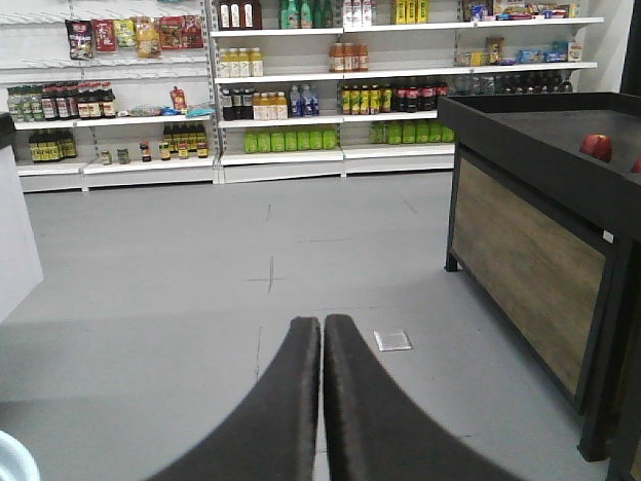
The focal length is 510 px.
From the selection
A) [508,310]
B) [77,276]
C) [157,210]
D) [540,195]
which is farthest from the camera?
[157,210]

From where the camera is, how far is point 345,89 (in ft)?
12.23

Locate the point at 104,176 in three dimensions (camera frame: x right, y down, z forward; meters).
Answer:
(-1.539, -0.458, 3.612)

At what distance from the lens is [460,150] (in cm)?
202.1

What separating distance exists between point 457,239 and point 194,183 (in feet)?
7.28

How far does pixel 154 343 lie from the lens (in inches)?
72.24

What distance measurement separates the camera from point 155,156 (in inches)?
150.33

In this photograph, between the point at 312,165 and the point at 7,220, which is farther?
the point at 312,165

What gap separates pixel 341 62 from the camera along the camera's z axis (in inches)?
142.59

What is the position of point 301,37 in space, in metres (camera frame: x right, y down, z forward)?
(-0.142, -1.495, 3.710)

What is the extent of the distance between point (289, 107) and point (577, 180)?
2.89 meters

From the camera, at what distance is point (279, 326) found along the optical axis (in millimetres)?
1912

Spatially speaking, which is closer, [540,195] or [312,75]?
[540,195]

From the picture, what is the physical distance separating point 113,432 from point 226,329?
21.88 inches

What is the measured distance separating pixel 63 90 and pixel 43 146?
444 mm

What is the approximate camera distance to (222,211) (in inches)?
123.42

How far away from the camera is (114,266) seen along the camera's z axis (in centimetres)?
244.9

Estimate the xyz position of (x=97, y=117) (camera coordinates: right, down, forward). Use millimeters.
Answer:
(-1568, -863, 3554)

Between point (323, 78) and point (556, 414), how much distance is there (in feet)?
9.03

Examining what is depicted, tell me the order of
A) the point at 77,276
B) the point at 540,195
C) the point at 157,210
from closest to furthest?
the point at 540,195 → the point at 77,276 → the point at 157,210

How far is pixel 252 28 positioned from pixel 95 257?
1.87 metres

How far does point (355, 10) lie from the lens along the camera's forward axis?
11.364 feet

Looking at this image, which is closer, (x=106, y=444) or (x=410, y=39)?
(x=106, y=444)
